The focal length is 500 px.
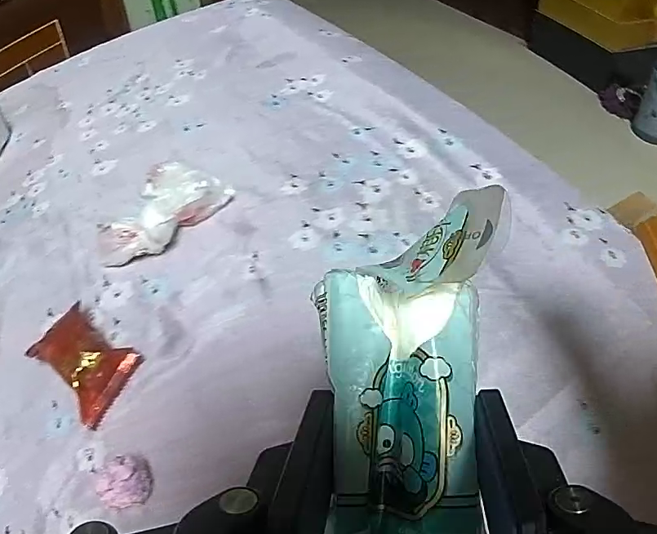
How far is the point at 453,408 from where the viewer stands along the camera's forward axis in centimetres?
10.5

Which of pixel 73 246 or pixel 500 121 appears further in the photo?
pixel 500 121

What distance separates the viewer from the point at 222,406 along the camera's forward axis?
26.0 cm

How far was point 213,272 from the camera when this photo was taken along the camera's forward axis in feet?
1.058

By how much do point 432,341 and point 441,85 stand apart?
198.0 centimetres

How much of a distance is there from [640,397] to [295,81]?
411 mm

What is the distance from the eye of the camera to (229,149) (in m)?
0.413

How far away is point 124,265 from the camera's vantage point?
0.337 m

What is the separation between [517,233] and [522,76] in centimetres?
191.5

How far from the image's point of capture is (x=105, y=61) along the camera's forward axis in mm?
588

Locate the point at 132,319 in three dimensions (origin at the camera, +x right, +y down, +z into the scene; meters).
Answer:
(-0.127, 0.033, 0.306)

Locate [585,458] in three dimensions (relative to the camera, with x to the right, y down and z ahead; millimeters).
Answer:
(124, 96, 211)

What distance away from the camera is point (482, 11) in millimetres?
2342

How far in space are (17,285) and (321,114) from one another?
0.294m

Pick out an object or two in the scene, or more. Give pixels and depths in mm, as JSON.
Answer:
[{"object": "teal tissue pack", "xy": [402, 426], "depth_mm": 105}, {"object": "red snack wrapper", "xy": [84, 365], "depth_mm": 256}, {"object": "purple wad", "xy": [125, 479], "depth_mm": 235}, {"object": "crumpled plastic bag", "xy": [166, 216], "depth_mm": 320}]

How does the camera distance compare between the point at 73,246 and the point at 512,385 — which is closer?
the point at 512,385

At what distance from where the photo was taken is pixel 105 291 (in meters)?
0.324

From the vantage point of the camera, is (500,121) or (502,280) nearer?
(502,280)
